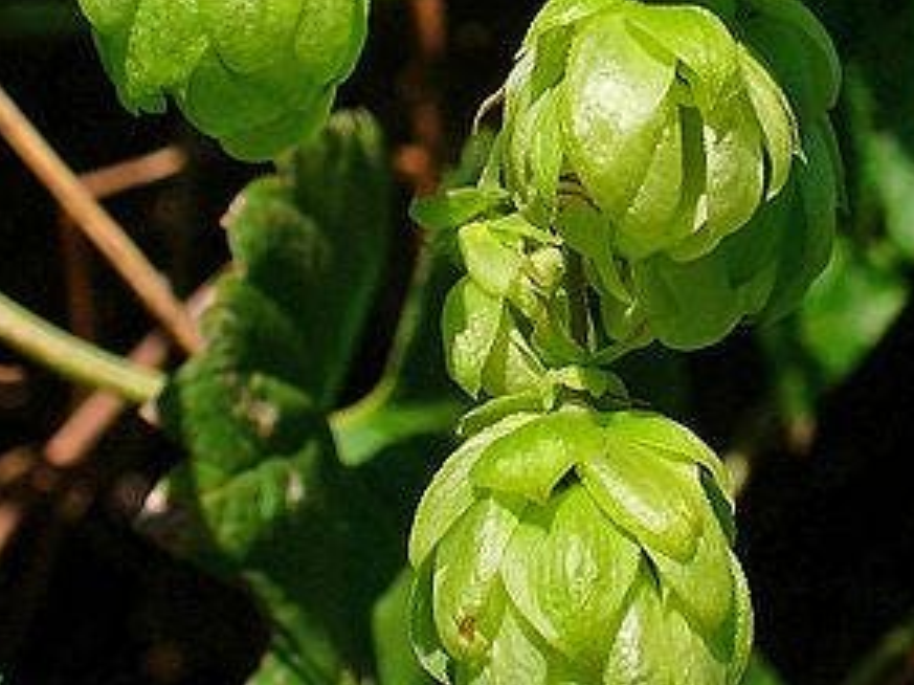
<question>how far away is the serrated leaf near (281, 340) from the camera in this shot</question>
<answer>Approximately 15.8 in.</answer>
